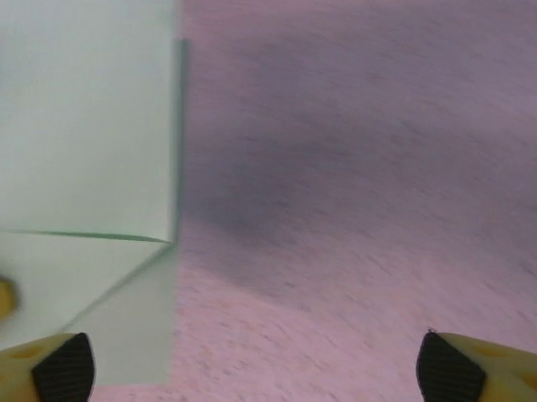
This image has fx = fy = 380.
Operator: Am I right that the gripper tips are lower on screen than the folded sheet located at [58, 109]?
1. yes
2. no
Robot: 1
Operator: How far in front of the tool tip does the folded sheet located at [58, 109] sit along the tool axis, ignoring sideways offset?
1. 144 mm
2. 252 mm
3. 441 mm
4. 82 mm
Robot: 4
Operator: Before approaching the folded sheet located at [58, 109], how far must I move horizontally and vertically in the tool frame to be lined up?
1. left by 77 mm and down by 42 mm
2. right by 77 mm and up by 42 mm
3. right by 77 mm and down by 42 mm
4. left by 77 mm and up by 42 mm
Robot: 4
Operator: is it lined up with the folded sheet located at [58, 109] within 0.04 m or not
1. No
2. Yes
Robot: 1
